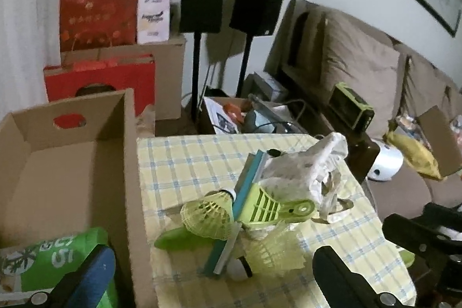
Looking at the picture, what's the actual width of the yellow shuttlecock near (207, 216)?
59 millimetres

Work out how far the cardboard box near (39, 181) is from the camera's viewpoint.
289 millimetres

